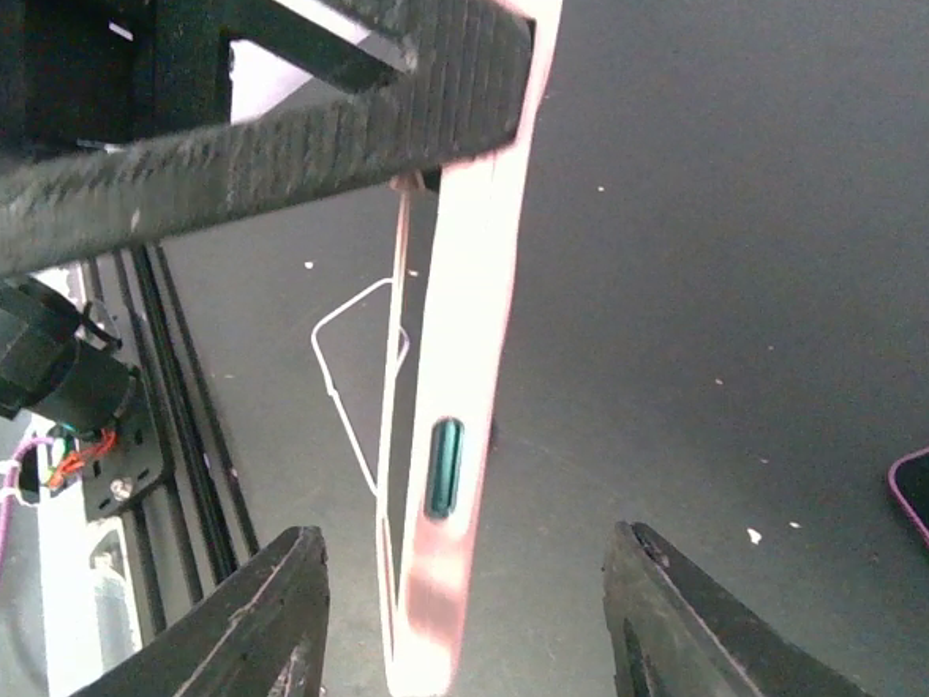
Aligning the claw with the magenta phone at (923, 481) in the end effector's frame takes 0.198 meters to the right and 0.097 meters down.
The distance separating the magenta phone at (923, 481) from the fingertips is 0.263 meters.
